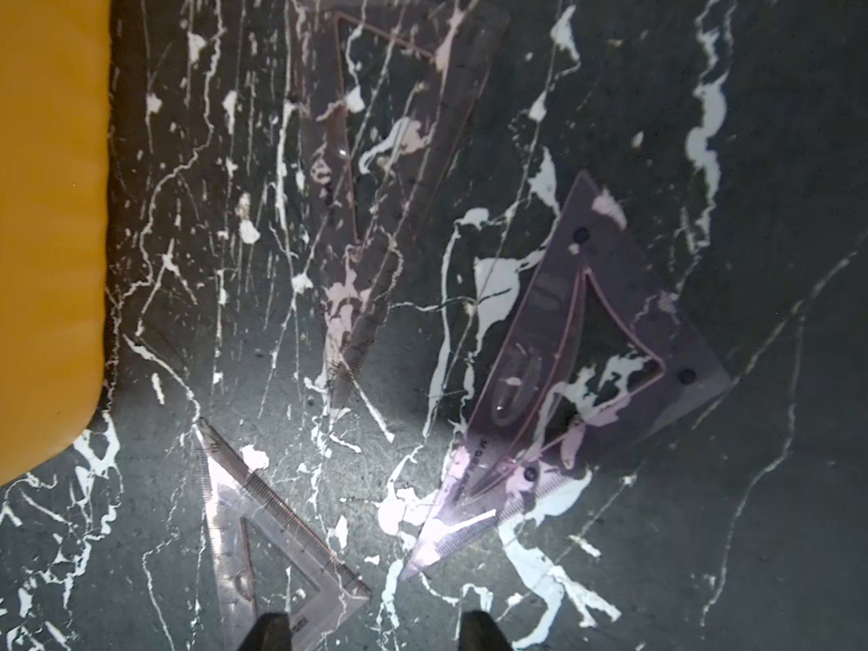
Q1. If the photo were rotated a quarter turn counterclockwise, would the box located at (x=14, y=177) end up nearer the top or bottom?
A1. bottom

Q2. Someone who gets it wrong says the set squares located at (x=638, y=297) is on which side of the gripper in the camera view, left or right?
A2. left

